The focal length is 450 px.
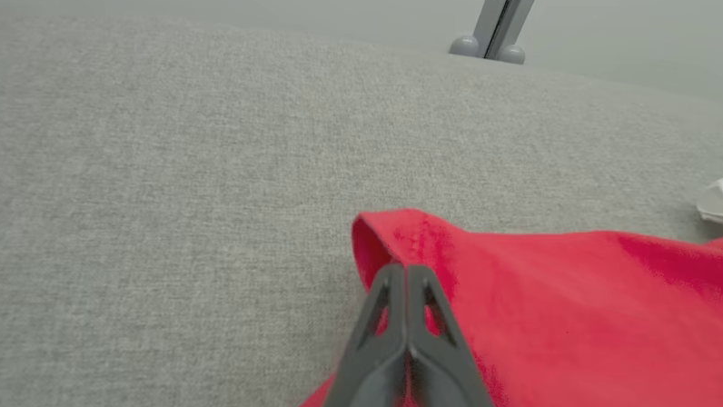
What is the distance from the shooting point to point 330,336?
0.139m

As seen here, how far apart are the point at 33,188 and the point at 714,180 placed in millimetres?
330

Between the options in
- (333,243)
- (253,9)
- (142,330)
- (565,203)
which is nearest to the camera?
(142,330)

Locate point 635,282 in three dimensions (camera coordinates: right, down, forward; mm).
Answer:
(99, 28, 148)

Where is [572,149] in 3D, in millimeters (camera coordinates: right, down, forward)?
(117, -31, 239)

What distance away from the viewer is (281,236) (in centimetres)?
16.5

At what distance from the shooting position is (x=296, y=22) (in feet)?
2.006

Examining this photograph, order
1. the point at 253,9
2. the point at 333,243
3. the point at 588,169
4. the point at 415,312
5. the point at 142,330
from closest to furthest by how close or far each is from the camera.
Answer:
the point at 415,312 → the point at 142,330 → the point at 333,243 → the point at 588,169 → the point at 253,9

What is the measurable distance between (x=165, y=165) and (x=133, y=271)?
0.168 feet

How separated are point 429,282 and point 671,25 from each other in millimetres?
741

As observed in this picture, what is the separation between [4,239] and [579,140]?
0.263 m

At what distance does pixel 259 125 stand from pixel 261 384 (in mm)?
123

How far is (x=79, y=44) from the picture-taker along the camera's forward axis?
0.247 metres

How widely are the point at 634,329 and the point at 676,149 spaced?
0.637 ft

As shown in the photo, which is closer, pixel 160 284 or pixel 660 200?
pixel 160 284

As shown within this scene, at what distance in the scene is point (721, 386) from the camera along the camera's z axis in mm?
112

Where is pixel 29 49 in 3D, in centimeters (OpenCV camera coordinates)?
(-16.0, -7.4, 23.8)

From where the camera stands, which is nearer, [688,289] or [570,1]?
[688,289]

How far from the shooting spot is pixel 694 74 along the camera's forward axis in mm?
677

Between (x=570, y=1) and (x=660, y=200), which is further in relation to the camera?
(x=570, y=1)

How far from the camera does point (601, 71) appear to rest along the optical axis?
0.672 meters

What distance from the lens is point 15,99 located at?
0.205m

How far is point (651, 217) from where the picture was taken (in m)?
0.204
